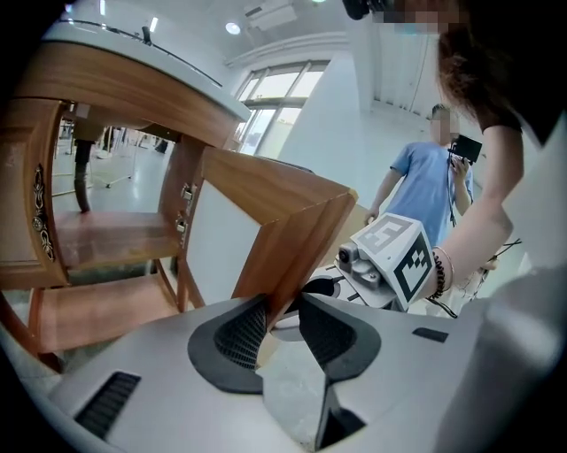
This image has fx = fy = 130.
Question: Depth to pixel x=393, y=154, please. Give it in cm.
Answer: 162.9 cm.

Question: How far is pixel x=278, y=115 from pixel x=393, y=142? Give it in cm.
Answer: 283.9 cm.

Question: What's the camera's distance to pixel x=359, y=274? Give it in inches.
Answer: 5.0 in.

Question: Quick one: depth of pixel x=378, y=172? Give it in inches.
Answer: 70.1 in.

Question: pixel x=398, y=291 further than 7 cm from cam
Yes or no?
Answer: Yes.

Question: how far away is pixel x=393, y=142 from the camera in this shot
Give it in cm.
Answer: 159.6 cm.

